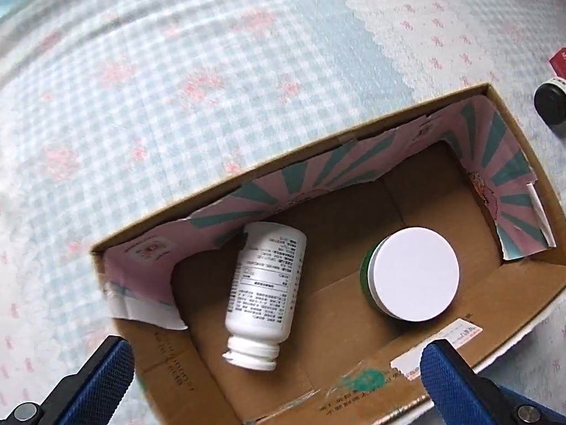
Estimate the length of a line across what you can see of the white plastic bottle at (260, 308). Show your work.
Real span: about 11.1 cm
Edges: (248, 368), (278, 224)
Span in pixels = sqrt((278 - 248)^2 + (368 - 224)^2) = 147 px
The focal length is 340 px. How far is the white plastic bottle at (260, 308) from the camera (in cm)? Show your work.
Distance = focal length * real span / span in pixels = 340 * 11.1 / 147 = 25.7 cm
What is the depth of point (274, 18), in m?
0.318
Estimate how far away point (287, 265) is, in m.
0.252
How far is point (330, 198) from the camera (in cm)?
29.4
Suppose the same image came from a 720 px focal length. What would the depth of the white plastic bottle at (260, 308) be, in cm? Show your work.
Distance = focal length * real span / span in pixels = 720 * 11.1 / 147 = 54.4 cm
